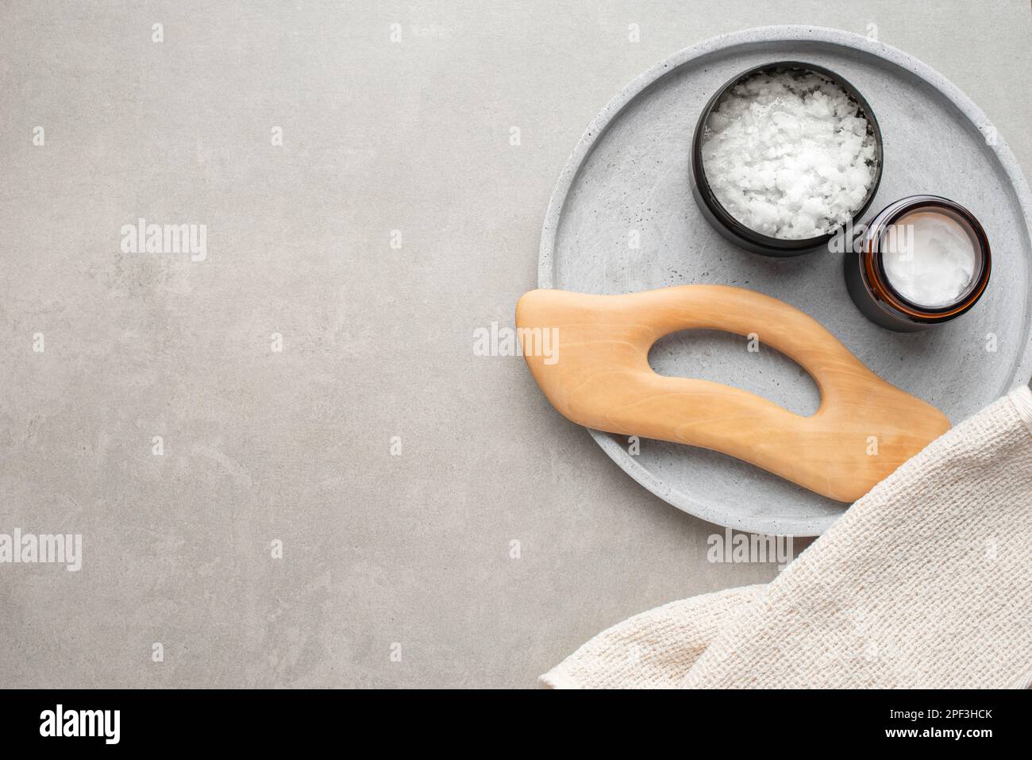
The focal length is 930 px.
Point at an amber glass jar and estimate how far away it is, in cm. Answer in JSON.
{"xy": [880, 283], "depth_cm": 42.8}
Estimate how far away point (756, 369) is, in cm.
46.9
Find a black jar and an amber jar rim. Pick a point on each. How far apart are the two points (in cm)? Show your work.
Black jar: at (726, 218), depth ~ 43.4 cm
Amber jar rim: at (878, 264), depth ~ 42.8 cm
Gap in the image plane ~ 7.2 cm
Depth gap = 43.4 - 42.8 = 0.6 cm
Distance = sqrt(gap in the image plane**2 + depth gap**2) = sqrt(7.2**2 + 0.6**2) = 7.2 cm
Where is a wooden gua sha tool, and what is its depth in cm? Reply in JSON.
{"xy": [714, 409], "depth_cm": 45.8}
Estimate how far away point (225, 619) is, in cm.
49.1
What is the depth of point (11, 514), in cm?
49.6
